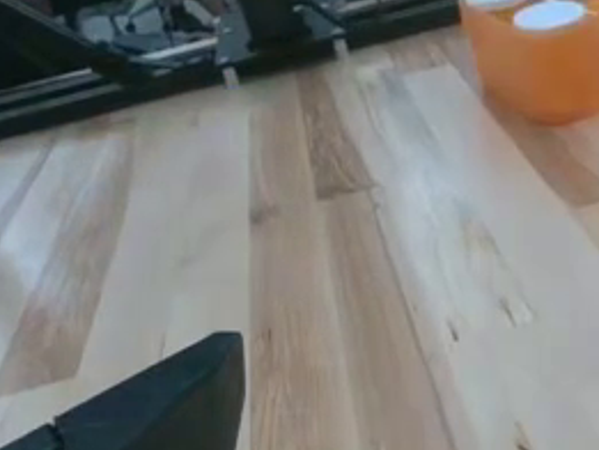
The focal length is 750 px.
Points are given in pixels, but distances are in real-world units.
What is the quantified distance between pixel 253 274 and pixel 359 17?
16.27 inches

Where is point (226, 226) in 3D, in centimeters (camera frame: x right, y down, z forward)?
(-4.4, 0.1, 47.4)

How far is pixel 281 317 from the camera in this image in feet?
1.225

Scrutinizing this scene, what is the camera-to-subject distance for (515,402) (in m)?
0.282

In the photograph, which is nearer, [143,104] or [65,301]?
[65,301]

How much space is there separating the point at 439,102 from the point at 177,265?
240 mm

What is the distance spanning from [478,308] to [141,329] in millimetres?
177

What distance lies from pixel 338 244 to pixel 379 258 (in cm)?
3.2

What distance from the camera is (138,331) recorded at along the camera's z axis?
1.305ft

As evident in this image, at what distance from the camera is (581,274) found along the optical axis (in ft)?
1.106

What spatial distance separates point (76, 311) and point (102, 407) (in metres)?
0.368

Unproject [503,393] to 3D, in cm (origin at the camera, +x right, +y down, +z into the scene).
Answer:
(8.2, 6.8, 28.8)

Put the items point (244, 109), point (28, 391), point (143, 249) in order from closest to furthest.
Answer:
point (28, 391)
point (143, 249)
point (244, 109)

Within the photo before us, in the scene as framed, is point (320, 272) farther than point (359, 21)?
No

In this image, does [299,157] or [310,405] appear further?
[299,157]

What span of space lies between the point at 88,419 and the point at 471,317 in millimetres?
274

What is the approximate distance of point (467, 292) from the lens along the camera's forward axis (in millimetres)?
350

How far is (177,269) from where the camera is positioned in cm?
44.4

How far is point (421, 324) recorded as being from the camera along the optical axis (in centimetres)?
33.9

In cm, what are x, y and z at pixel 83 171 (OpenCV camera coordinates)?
(-17.1, -4.3, 62.0)

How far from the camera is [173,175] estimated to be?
568 mm

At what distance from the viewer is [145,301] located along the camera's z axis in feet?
1.380

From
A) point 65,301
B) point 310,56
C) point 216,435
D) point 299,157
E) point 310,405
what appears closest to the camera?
point 216,435
